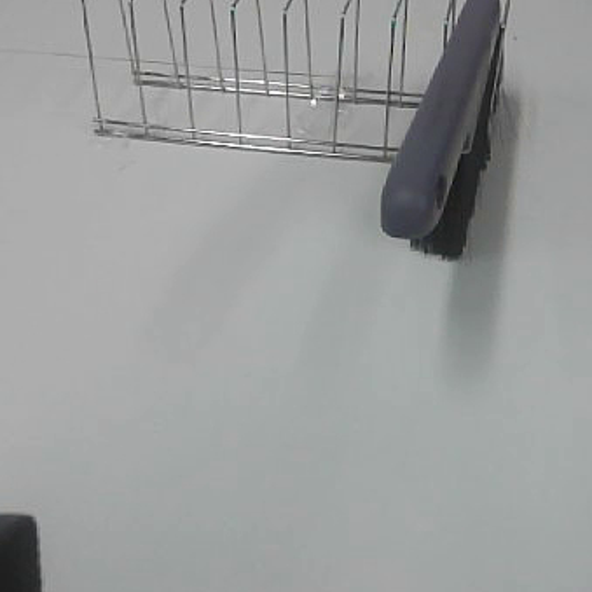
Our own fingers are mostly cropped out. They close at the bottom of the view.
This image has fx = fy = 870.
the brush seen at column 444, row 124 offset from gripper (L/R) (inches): 2.2 right
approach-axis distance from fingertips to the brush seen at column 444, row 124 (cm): 35.9
